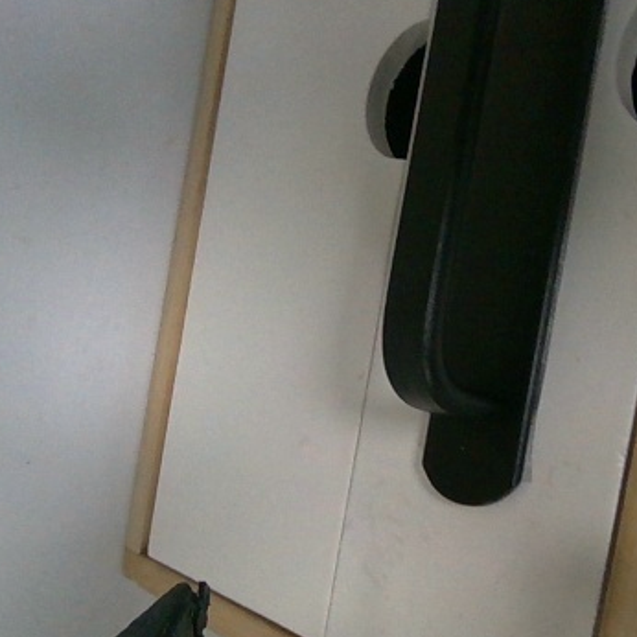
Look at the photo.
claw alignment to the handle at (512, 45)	1.3 cm to the right, 6.2 cm up.
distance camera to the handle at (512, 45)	15.4 cm.
